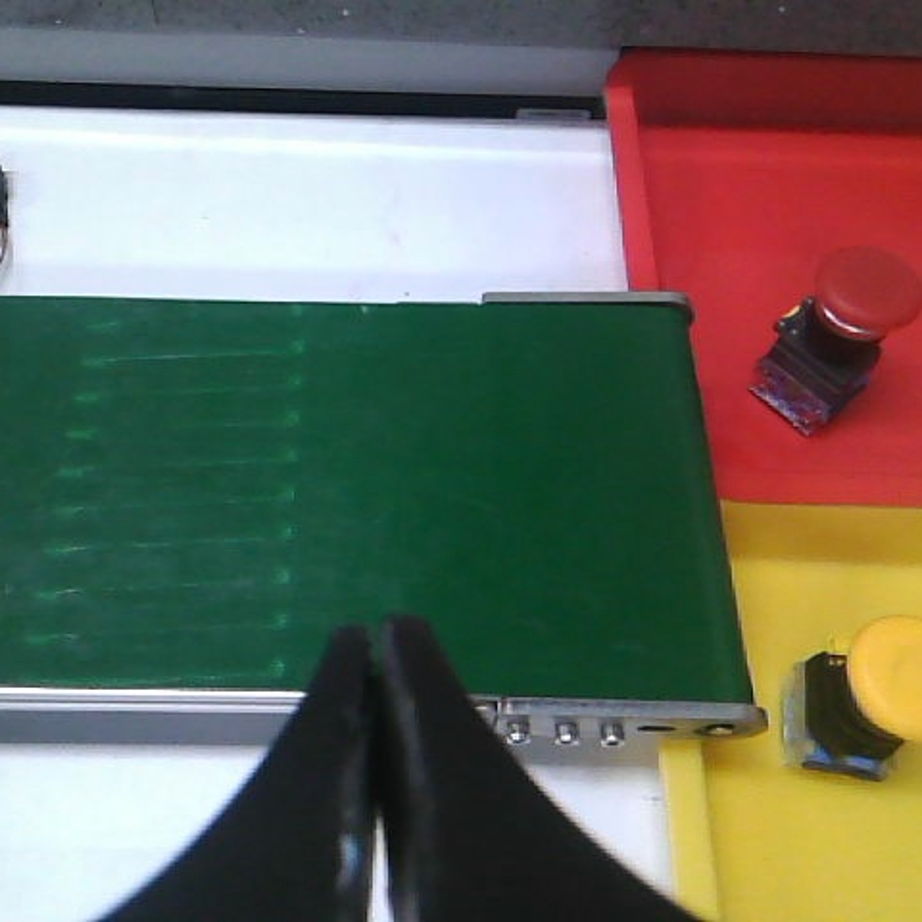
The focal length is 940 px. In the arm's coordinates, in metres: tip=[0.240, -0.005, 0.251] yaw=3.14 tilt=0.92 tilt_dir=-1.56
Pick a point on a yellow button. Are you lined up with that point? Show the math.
Yellow button: at (913, 680)
Spot straight below the gripper: (411, 915)
Gap right in the picture: about 0.147 m
Gap up in the picture: about 0.051 m
Picture right, in the arm's axes = (cos(yaw), sin(yaw)) = (cos(3.14), sin(3.14)) = (-1.000, 0.002)
Picture up, in the arm's axes = (-sin(yaw), cos(yaw)) = (-0.002, -1.000)
Move = gap right * picture right + gap up * picture up = 0.147 * (-1.000, 0.002) + 0.051 * (-0.002, -1.000) = (-0.147, -0.051) m
Goal = tip + move = (0.240, -0.005) + (-0.147, -0.051) = (0.093, -0.056) m
Length of the move = sqrt((-0.147)^2 + (-0.051)^2) = 0.156 m
Lined up (within 0.02 m)? 0.156 >= 0.02, so no
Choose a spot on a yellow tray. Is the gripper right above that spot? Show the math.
Yellow tray: at (811, 846)
Spot straight below the gripper: (411, 915)
Gap right in the picture: about 0.136 m
Gap up in the picture: about 0.020 m
Picture right, in the arm's axes = (cos(yaw), sin(yaw)) = (cos(3.14), sin(3.14)) = (-1.000, 0.002)
Picture up, in the arm's axes = (-sin(yaw), cos(yaw)) = (-0.002, -1.000)
Move = gap right * picture right + gap up * picture up = 0.136 * (-1.000, 0.002) + 0.020 * (-0.002, -1.000) = (-0.136, -0.020) m
Goal = tip + move = (0.240, -0.005) + (-0.136, -0.020) = (0.104, -0.025) m
Length of the move = sqrt((-0.136)^2 + (-0.020)^2) = 0.137 m
Lined up (within 0.02 m)? 0.137 >= 0.02, so no
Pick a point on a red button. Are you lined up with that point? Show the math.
Red button: at (871, 292)
Spot straight below the gripper: (411, 915)
Gap right in the picture: about 0.175 m
Gap up in the picture: about 0.193 m
Picture right, in the arm's axes = (cos(yaw), sin(yaw)) = (cos(3.14), sin(3.14)) = (-1.000, 0.002)
Picture up, in the arm's axes = (-sin(yaw), cos(yaw)) = (-0.002, -1.000)
Move = gap right * picture right + gap up * picture up = 0.175 * (-1.000, 0.002) + 0.193 * (-0.002, -1.000) = (-0.175, -0.193) m
Goal = tip + move = (0.240, -0.005) + (-0.175, -0.193) = (0.065, -0.198) m
Length of the move = sqrt((-0.175)^2 + (-0.193)^2) = 0.261 m
Lined up (within 0.02 m)? 0.261 >= 0.02, so no
